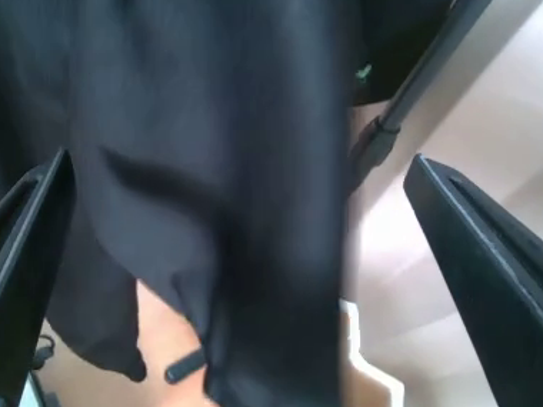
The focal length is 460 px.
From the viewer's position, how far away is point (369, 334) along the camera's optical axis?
3.706ft

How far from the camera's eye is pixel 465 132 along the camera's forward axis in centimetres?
69.8

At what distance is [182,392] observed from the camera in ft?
3.361

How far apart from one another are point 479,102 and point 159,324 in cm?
80.7

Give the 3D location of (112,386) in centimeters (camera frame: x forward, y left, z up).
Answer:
(98.8, 35.2, -40.6)

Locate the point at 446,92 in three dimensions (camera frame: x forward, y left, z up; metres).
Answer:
(0.686, -0.245, 0.158)

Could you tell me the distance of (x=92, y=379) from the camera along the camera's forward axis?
982 mm

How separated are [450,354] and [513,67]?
22.25 inches

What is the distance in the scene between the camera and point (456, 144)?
0.719 metres

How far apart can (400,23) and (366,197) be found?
1.207ft

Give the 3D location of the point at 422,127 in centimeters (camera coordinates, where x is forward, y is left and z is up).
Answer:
(74.9, -23.1, 11.8)

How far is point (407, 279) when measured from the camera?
94.7 centimetres

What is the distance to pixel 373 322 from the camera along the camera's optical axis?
110.0 centimetres

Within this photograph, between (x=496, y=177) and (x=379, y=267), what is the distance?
367 mm

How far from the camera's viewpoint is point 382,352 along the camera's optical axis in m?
1.116

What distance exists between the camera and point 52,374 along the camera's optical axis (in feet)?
3.137
